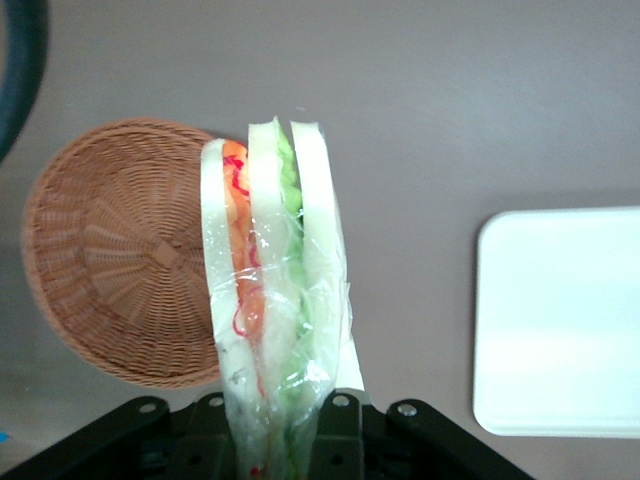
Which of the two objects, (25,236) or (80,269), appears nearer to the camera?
(25,236)

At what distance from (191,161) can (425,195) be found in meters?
0.258

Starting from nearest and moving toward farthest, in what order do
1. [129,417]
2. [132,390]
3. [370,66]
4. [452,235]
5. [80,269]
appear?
[129,417], [370,66], [452,235], [80,269], [132,390]

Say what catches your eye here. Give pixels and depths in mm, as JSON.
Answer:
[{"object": "sandwich", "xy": [272, 270], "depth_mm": 127}, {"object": "basket", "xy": [105, 250], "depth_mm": 455}, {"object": "tray", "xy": [560, 320], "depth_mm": 435}]

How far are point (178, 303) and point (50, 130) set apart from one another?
249mm

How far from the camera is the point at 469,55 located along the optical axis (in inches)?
15.48

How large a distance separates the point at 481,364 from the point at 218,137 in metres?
0.397

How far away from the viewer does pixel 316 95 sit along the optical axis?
414mm

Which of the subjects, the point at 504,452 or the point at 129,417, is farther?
the point at 504,452

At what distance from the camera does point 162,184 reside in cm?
43.2

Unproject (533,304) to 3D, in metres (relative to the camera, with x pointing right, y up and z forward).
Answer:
(0.237, -0.067, 0.433)

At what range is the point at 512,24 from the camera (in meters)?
0.385

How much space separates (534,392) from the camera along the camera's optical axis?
0.453m

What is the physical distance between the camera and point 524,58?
1.278ft

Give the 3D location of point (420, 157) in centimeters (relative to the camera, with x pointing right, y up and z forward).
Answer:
(10.5, 9.4, 41.7)

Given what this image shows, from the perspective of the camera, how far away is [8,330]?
0.503 m

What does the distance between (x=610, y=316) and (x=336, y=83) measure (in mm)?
396

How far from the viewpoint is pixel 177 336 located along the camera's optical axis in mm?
466
